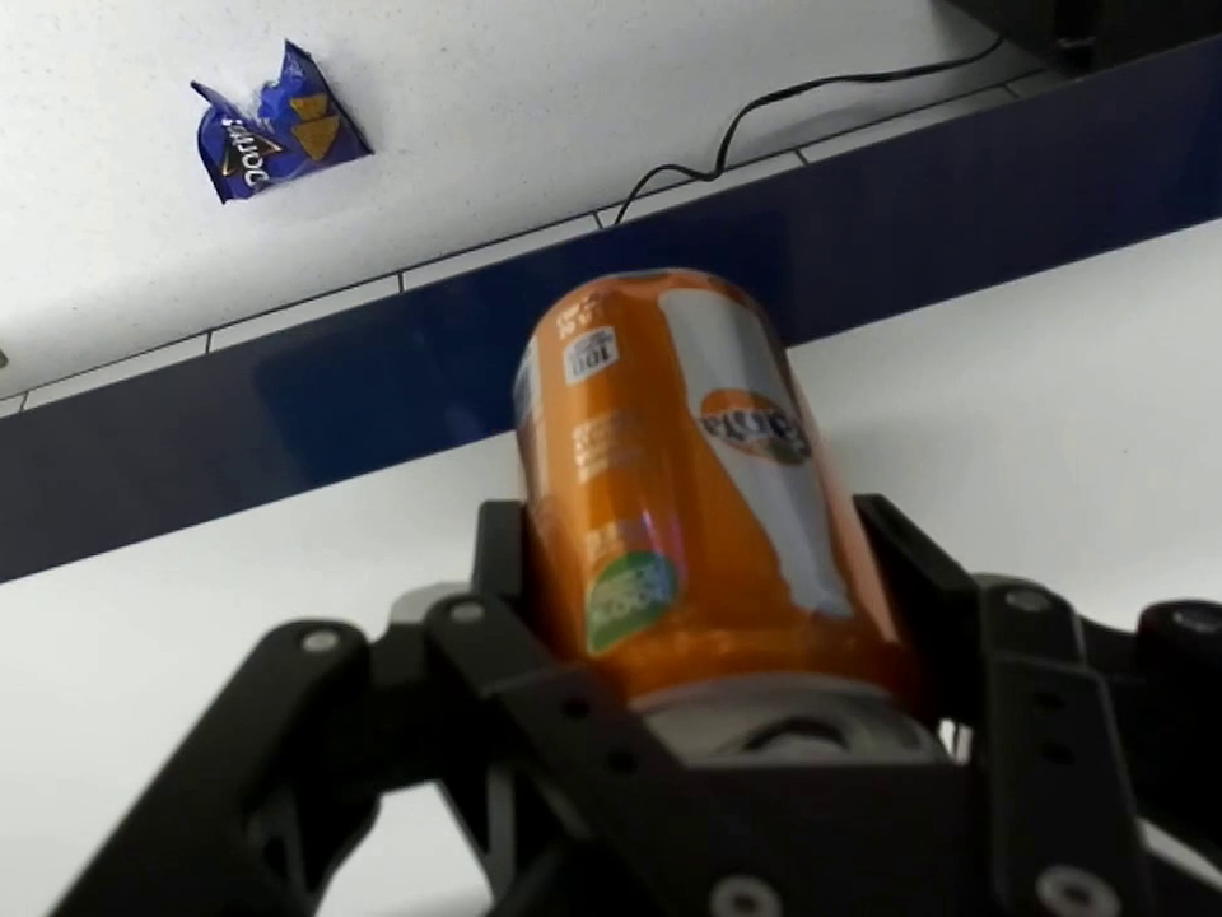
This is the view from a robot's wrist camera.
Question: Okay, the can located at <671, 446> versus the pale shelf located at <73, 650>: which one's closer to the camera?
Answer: the can

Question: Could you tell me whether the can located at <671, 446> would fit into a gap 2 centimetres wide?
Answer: nope

